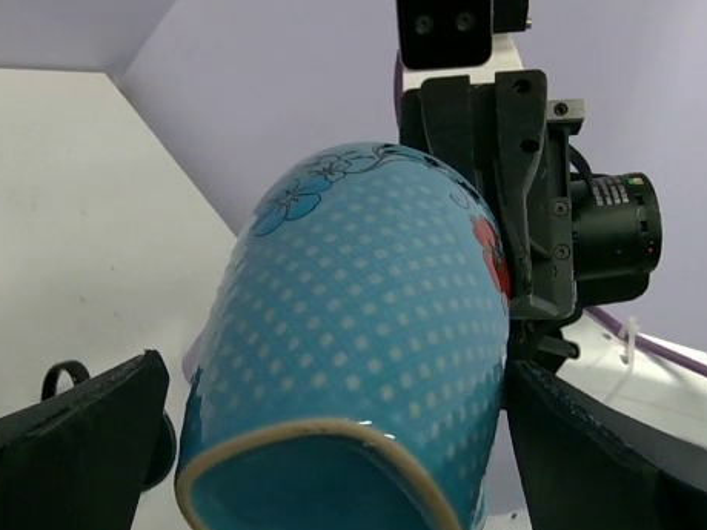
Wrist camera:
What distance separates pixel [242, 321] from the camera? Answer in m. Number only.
0.129
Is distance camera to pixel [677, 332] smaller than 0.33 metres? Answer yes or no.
No
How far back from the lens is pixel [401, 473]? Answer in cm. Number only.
10.9
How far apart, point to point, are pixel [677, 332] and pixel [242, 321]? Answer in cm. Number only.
73.0
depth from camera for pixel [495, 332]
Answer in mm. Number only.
142
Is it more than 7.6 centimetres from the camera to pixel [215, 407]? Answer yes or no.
Yes
